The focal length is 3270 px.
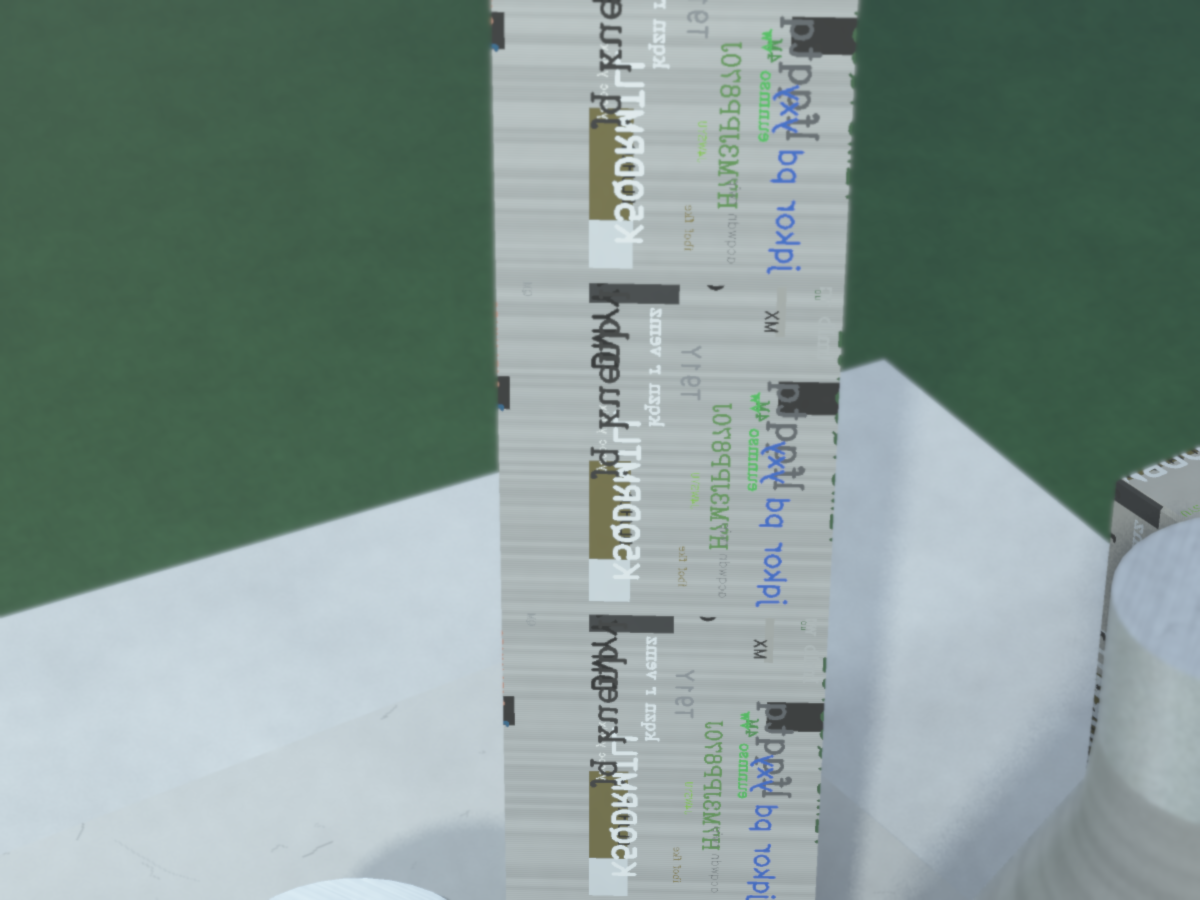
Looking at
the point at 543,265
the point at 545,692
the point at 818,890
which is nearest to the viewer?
the point at 543,265

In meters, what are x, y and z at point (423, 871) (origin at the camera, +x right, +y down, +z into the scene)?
(-0.041, 0.097, 0.754)

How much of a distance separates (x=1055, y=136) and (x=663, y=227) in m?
2.371

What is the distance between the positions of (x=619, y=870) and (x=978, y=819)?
0.262 meters

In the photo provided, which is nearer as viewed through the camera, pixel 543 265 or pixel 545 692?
pixel 543 265

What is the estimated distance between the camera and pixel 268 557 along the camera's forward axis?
86.5 centimetres

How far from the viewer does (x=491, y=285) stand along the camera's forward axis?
8.435ft

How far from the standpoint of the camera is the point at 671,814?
51.9 centimetres

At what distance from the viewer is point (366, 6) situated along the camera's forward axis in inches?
118.58

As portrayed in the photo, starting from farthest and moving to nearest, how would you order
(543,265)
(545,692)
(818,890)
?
(818,890)
(545,692)
(543,265)

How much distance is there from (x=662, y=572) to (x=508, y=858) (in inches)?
2.41

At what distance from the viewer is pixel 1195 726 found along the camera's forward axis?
0.971 ft

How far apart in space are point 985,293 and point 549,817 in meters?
2.073

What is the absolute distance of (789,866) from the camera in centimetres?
52.4

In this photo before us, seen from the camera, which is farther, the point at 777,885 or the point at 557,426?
the point at 777,885

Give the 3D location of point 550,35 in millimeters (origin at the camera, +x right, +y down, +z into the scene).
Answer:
(-7, -57, 448)

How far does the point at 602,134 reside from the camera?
456mm

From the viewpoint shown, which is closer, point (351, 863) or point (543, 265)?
point (543, 265)

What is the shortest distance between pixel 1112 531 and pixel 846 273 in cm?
199.0

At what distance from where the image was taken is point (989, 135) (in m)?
2.793

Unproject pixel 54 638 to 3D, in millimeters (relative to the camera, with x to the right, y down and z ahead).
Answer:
(-139, 48, 834)

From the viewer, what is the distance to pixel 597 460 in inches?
19.07
